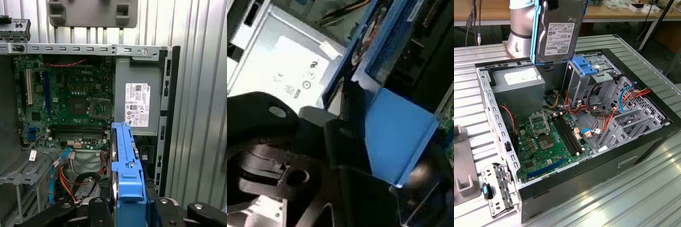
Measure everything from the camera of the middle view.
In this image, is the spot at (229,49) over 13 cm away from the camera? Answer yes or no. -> yes
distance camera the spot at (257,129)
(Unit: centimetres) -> Around 9.9 cm.
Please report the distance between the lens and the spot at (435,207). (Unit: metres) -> 0.124 m from the camera.
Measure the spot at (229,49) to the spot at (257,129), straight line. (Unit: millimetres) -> 231 mm
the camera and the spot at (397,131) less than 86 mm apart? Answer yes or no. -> no
